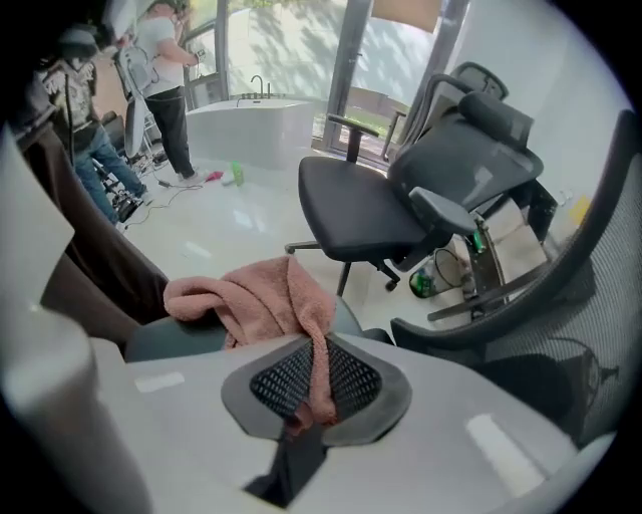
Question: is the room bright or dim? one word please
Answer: bright

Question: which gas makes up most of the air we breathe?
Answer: nitrogen

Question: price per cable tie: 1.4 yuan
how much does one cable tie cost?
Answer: one cable tie costs 1.4 yuan.

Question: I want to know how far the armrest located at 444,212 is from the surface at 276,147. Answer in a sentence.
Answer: A straight line from the armrest located at 444,212 to the surface at 276,147 would be 1405 millimeters long.

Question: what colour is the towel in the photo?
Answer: the towel is a dusty pink.

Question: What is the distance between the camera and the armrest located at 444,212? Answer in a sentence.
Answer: Measured from the camera, the armrest located at 444,212 is 198 millimeters away.

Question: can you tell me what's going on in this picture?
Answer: it's a wide-angle view of a bright room with office chairs, a pinkish towel draped over the gripper area, a white bathtub by the windows and a couple of people standing at the back left.

